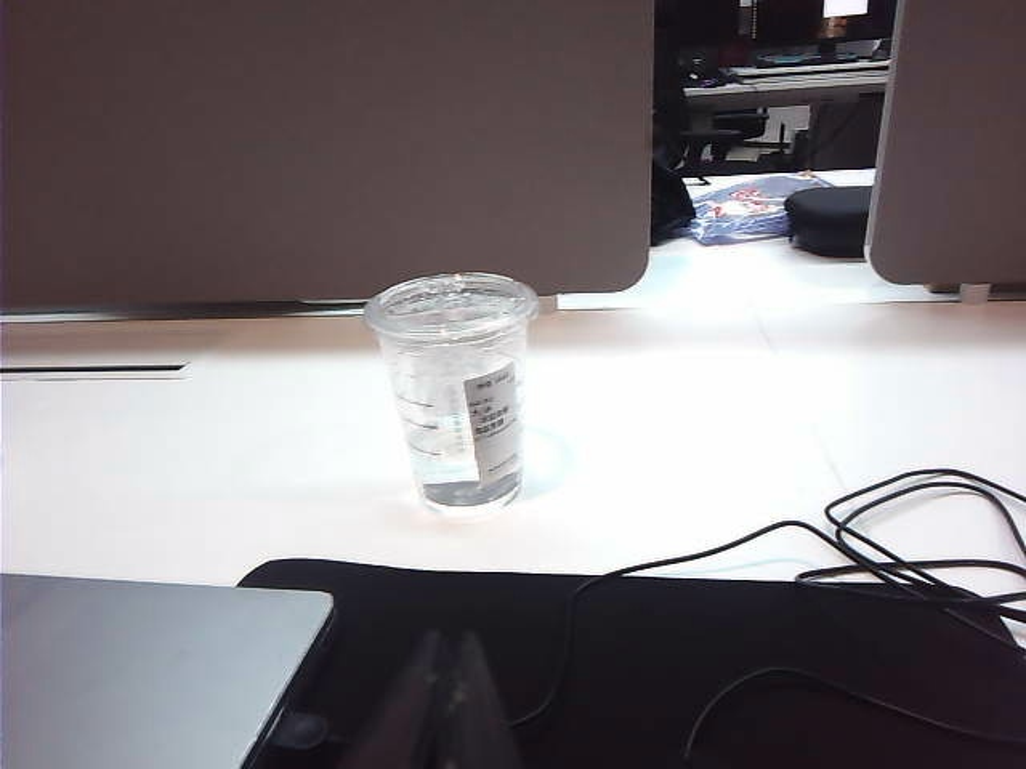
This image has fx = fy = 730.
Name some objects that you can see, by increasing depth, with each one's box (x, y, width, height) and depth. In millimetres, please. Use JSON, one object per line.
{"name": "silver laptop", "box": [0, 575, 332, 194], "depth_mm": 301}
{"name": "black desk mat", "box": [240, 559, 786, 210], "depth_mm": 313}
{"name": "black cable", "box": [795, 580, 231, 42], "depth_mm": 332}
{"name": "clear plastic cup", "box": [364, 272, 173, 244], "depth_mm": 372}
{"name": "gray desk divider panel", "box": [867, 0, 159, 285], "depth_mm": 659}
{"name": "gray desk divider panel", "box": [2, 0, 650, 309], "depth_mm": 699}
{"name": "clear plastic bag", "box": [689, 173, 141, 72], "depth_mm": 1015}

